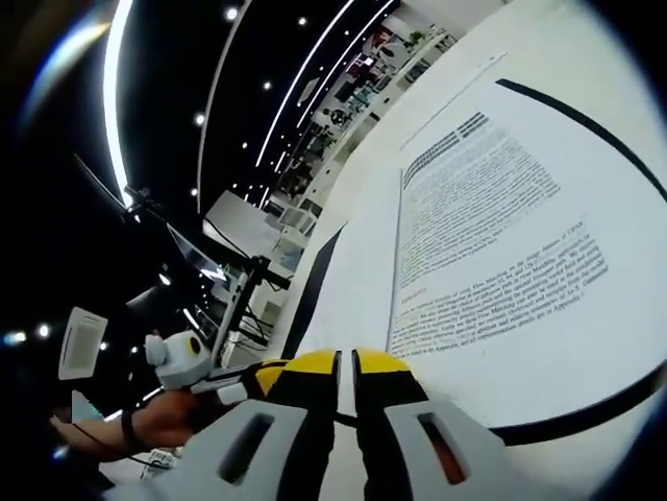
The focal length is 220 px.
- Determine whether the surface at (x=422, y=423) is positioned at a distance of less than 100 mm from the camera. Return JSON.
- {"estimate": true}
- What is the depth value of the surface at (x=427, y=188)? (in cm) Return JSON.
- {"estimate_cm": 19.6}
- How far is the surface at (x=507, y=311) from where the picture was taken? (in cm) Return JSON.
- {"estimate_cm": 7.6}
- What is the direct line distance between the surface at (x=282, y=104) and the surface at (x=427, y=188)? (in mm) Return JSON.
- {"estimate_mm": 5558}
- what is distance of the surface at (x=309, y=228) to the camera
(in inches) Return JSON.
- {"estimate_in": 132.9}
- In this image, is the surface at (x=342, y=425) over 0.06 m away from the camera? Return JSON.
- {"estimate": true}
